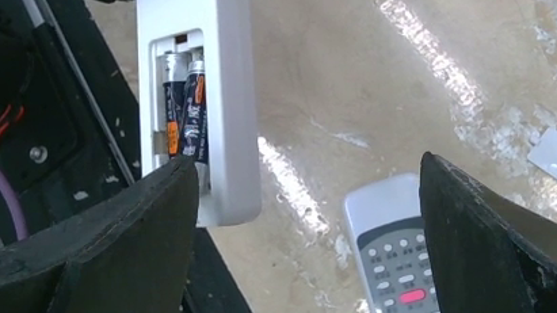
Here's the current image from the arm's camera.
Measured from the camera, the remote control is twelve inches away.
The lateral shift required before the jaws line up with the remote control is two inches to the right.
